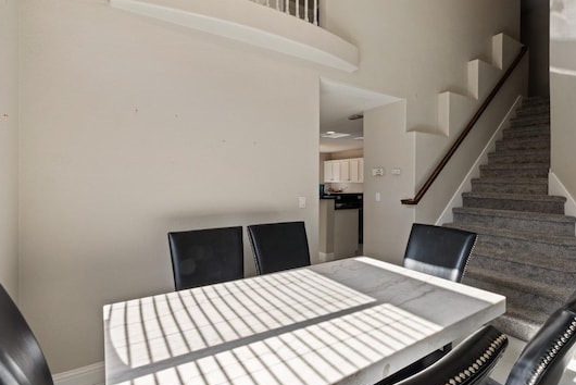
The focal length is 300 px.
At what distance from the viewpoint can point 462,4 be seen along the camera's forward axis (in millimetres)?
4071

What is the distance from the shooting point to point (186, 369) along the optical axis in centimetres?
85

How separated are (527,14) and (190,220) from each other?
7444mm

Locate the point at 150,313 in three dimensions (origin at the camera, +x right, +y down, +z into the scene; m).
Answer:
(-0.55, 0.49, 1.23)

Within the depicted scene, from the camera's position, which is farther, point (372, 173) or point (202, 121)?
point (372, 173)

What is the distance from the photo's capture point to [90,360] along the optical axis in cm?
199

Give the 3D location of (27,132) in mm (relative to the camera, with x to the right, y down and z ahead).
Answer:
(-1516, -351, 1841)

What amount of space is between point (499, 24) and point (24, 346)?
6.34 metres

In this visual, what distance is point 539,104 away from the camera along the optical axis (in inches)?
170

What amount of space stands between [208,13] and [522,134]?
14.3 feet

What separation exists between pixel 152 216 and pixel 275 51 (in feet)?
5.54

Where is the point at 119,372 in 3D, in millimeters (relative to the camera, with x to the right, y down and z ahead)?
(-470, 504, 854)

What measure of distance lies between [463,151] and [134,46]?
3872 millimetres

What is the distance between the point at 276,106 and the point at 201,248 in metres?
1.42

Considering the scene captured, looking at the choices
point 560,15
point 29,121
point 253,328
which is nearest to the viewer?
point 253,328

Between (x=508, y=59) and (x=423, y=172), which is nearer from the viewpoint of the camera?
(x=423, y=172)

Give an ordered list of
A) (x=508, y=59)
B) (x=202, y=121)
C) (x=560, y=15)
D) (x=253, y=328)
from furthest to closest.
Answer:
(x=508, y=59) > (x=560, y=15) > (x=202, y=121) > (x=253, y=328)

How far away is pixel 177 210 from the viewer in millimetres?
2252

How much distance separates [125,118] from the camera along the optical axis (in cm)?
208

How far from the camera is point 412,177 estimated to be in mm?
3510

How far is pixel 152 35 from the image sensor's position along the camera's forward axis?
2.17 meters

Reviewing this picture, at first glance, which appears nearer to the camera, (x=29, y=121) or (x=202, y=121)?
(x=29, y=121)

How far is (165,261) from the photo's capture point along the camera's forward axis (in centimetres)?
220
